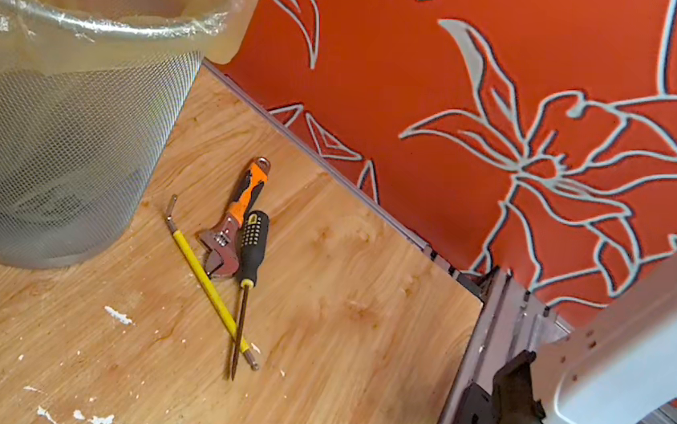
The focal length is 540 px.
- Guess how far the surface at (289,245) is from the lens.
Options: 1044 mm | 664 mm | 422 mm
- 664 mm
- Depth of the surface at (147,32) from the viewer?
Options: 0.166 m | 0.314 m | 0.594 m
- 0.314 m
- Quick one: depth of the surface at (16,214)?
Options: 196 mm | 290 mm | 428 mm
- 428 mm
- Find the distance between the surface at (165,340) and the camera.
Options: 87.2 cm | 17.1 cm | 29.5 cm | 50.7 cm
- 50.7 cm
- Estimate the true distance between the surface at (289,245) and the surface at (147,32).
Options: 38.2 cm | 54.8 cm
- 38.2 cm
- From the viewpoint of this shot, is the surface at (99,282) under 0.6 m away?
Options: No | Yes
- Yes
